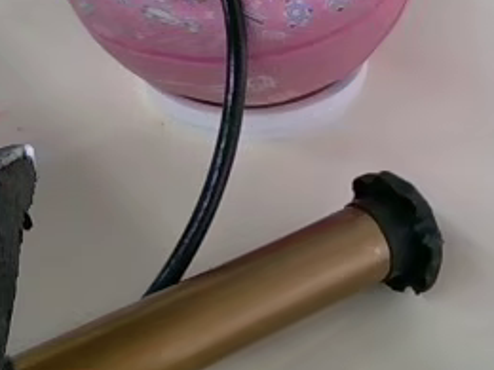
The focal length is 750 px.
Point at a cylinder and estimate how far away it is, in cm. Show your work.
Location: (149, 344)
Opposite edges: (184, 283), (222, 358)
Size in the image = √((222 - 184)² + (358 - 283)²) = 84 px
Actual size ≈ 2.7 cm
Distance from the camera = focal length · actual size / size in the image = 750 · 2.7 / 84 = 24.1 cm
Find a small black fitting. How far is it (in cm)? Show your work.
Location: (405, 221)
Opposite edges: (376, 175), (427, 288)
Size in the image = √((427 - 376)² + (288 - 175)²) = 124 px
Actual size ≈ 4.3 cm
Distance from the camera = focal length · actual size / size in the image = 750 · 4.3 / 124 = 26.0 cm
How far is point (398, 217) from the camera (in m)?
0.265
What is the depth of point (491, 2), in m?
0.427
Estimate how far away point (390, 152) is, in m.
0.334
